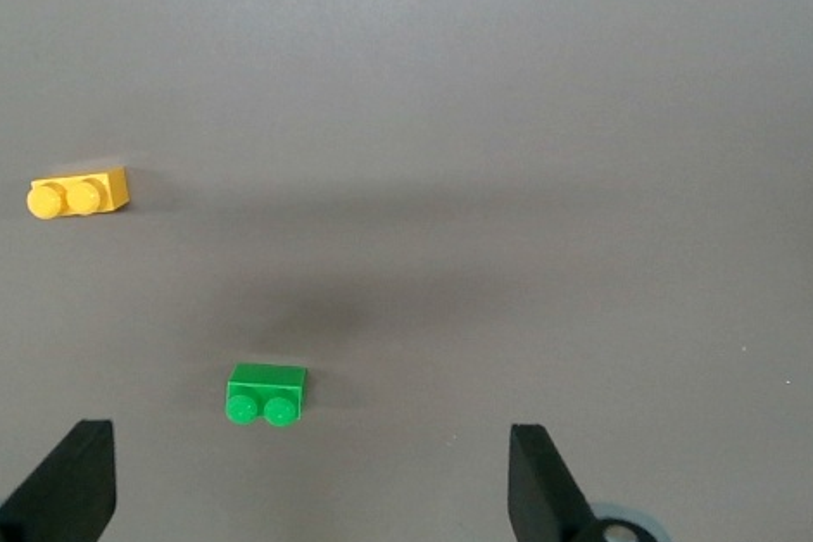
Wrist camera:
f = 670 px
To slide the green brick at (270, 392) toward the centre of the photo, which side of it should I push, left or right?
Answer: Left
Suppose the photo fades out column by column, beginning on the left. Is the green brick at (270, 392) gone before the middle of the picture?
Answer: Yes
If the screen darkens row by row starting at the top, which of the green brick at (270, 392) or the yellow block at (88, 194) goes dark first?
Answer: The yellow block
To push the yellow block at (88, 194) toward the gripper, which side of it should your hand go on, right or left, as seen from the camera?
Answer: Left
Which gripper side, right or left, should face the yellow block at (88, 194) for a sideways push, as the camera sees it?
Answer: Left
